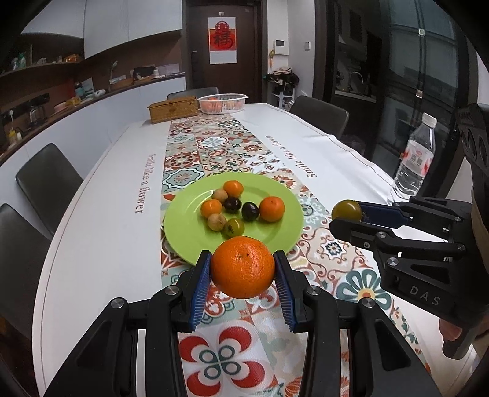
Query: In comparison to the wicker box @ (185, 106), how is the orange @ (241, 264) placed relative to the camera: closer or farther?
Result: closer
Query: The green plate @ (187, 232) stays put; to reach it, must the patterned tile runner @ (243, 350) move farther from the camera or closer to it?
Result: farther
Query: Where the white basket @ (223, 103) currently is, that's where the wicker box @ (185, 106) should go; what's the move in the camera's left/right, up/down and forward/back directions? (Unit: cm) Roughly is fine.
Result: 19 cm right, 1 cm up and 2 cm forward
